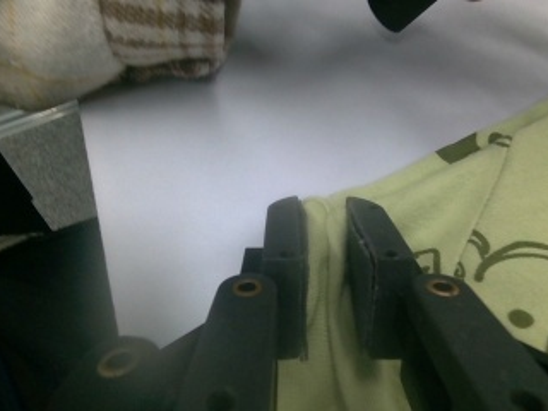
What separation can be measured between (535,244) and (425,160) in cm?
5.8

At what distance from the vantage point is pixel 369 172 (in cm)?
14.4

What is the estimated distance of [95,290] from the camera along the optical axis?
0.263m

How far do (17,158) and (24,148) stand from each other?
3.7 centimetres

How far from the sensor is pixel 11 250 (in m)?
0.327

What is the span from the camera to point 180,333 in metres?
0.120

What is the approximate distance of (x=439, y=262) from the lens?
0.304ft

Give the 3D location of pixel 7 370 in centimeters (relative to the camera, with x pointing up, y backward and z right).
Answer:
(-8.9, -20.4, -14.2)

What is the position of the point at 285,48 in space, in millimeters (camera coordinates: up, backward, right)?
(79, -186, 6)

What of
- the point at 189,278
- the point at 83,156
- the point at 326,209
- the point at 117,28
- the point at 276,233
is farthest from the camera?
the point at 83,156

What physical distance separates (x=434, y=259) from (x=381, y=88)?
0.326ft

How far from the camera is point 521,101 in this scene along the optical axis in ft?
0.510

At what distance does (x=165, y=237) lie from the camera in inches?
5.46

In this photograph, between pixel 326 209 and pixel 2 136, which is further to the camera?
pixel 2 136

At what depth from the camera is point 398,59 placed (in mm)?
175

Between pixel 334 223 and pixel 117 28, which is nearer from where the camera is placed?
pixel 334 223

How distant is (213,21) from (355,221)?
110 mm
